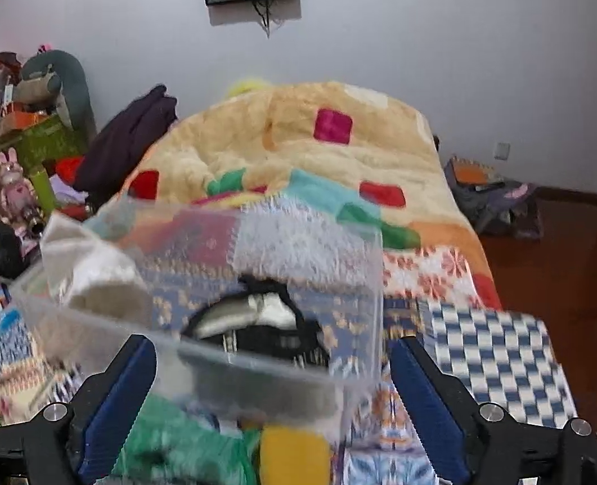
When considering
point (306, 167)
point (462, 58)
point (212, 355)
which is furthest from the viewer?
point (462, 58)

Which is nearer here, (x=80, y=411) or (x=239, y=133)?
(x=80, y=411)

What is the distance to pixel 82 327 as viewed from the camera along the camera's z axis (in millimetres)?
186

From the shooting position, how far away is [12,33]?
1.254 meters

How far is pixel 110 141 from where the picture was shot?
85.4 centimetres

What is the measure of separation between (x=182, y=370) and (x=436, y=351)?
201 mm

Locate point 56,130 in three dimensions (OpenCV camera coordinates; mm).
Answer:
(-1207, -584, 1383)

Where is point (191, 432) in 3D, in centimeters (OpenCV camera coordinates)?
(-5.6, 10.2, 16.0)

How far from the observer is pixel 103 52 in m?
1.400

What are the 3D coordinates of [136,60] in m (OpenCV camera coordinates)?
(-0.791, -0.925, 1.437)

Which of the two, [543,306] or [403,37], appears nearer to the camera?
[543,306]

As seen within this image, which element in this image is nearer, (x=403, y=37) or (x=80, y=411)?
(x=80, y=411)

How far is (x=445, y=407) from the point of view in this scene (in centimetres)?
7.2

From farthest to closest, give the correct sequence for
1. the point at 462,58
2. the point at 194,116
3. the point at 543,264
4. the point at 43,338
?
the point at 462,58 > the point at 543,264 > the point at 194,116 > the point at 43,338

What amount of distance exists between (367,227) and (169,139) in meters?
0.718

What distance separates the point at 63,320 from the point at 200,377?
0.332 feet

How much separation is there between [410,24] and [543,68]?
73.6cm

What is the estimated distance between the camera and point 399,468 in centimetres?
17.8

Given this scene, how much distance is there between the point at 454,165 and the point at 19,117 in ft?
6.651

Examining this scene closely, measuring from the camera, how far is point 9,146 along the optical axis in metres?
1.195

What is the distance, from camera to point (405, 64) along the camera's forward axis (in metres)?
1.391

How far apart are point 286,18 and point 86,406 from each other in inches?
63.83

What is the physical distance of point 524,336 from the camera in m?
0.269
